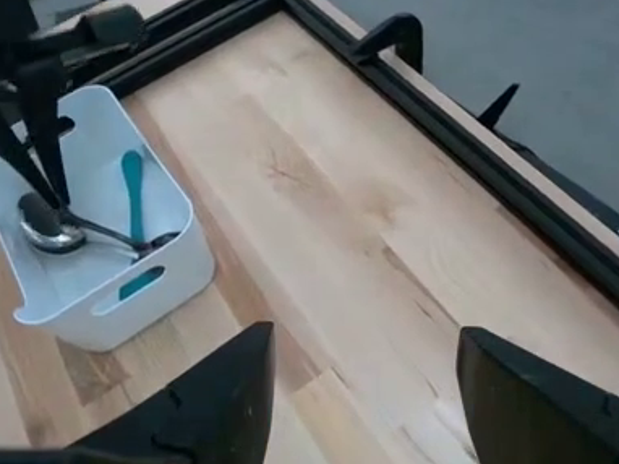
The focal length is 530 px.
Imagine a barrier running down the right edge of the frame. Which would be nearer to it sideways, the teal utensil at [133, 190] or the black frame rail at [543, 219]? The black frame rail
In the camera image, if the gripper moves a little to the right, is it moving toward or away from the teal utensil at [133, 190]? Away from
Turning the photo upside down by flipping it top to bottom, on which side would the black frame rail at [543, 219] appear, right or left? Right
